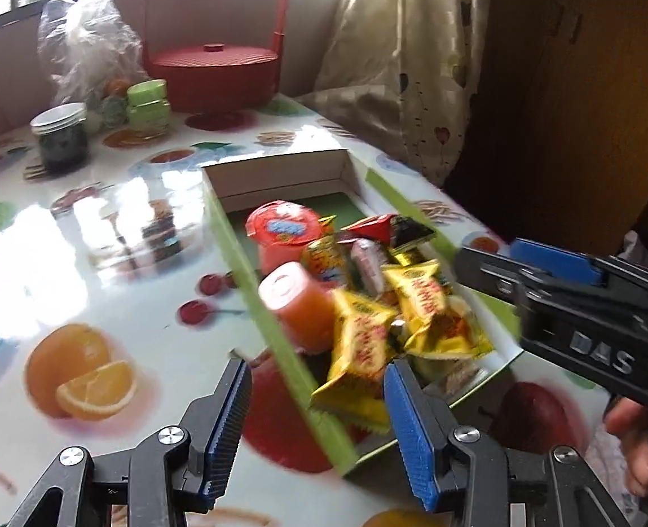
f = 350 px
Could you check which is nearer to the camera, the fruit-printed worktop @ (80, 251) or the spot at (374, 460)?
the spot at (374, 460)
The spot at (458, 414) closer than 400 mm to the lens?
yes
Is the spot at (67, 291) farther from the camera than the spot at (311, 484), or is it the other way around?
the spot at (67, 291)
